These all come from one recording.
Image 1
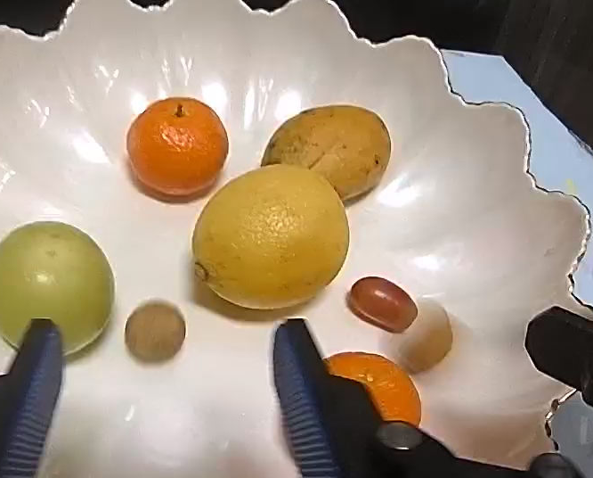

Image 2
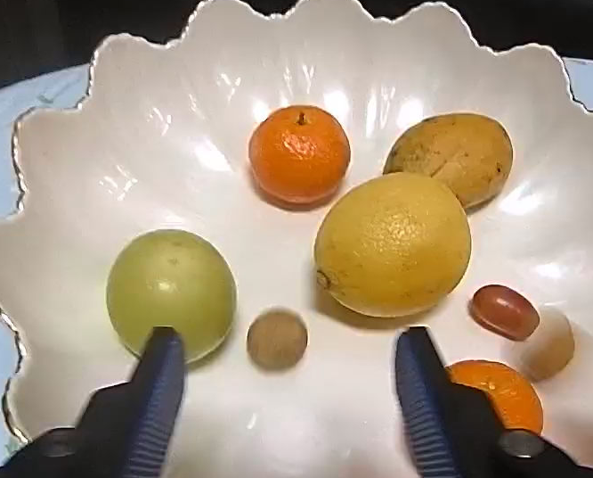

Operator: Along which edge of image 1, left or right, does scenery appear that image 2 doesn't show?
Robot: right
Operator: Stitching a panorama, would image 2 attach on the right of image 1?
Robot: no
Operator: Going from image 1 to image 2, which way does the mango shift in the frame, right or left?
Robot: right
